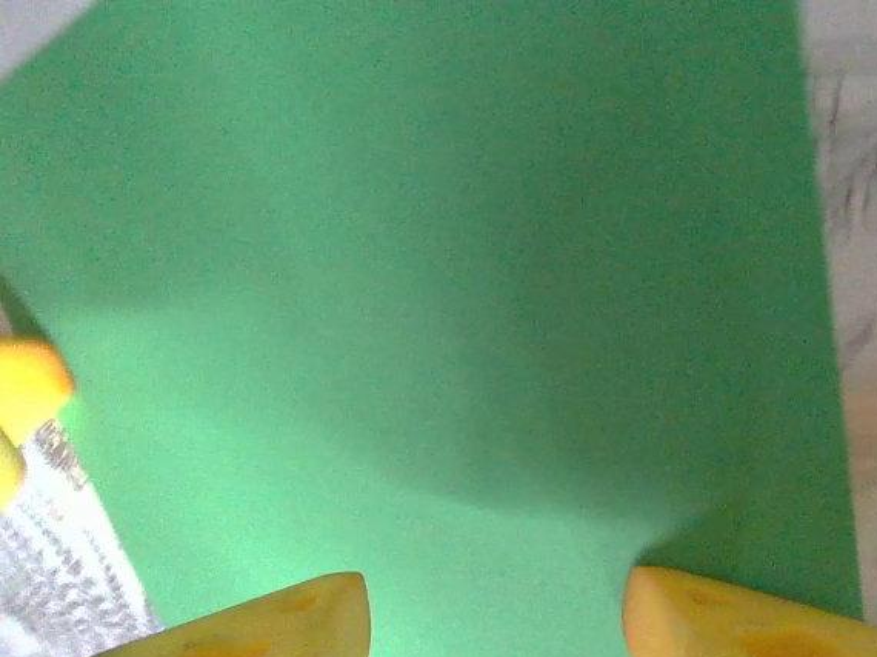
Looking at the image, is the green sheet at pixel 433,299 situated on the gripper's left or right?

From the hand's current position, the green sheet at pixel 433,299 is to the left.

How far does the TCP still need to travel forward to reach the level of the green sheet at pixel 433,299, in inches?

In the gripper's forward direction, the gap from the tips to the green sheet at pixel 433,299 measures 0.6 inches.

